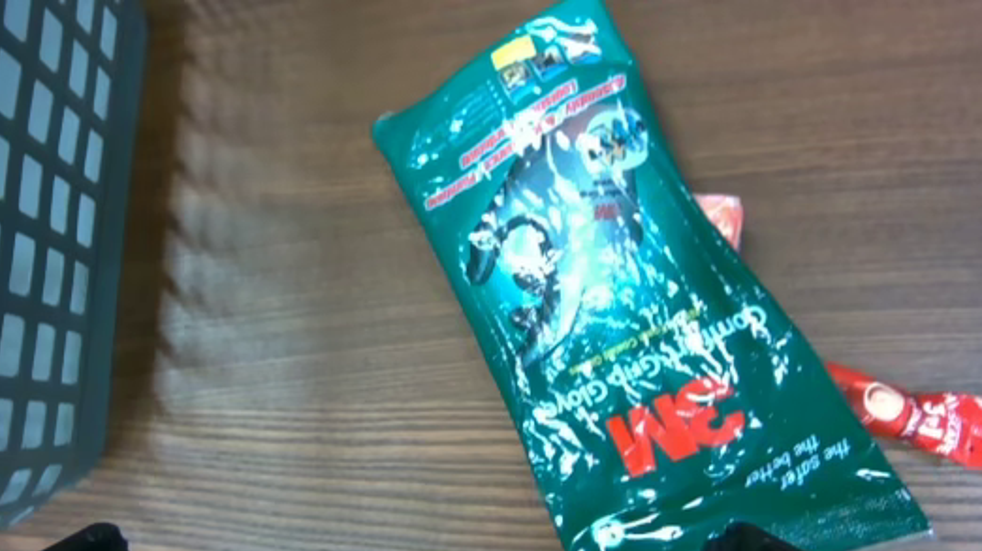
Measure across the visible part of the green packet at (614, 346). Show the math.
Actual size ≈ 12.7 cm
Opposite edges: (510, 413), (744, 265)
Apparent size = sqrt((744 - 510)^2 + (413 - 265)^2) = 277 px
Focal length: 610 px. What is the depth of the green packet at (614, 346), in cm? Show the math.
Depth = focal length * actual size / apparent size = 610 * 12.7 / 277 = 28.0 cm
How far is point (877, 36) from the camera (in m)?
0.330
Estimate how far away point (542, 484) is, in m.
0.304
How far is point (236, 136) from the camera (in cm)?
37.4
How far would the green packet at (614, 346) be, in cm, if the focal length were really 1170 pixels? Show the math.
Depth = focal length * actual size / apparent size = 1170 * 12.7 / 277 = 53.6 cm
